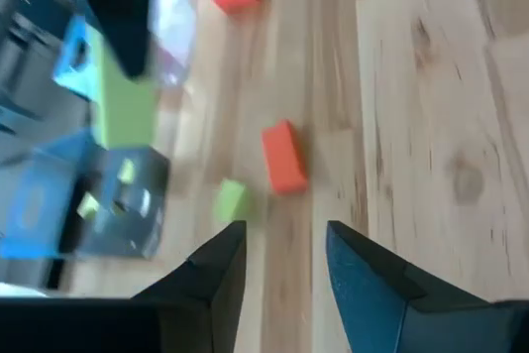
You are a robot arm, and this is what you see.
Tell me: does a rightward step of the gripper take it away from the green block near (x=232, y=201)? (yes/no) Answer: Yes
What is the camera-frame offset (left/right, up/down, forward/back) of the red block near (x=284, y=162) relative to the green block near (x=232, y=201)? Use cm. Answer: Right: 4.7 cm, up: 3.5 cm and back: 1.4 cm
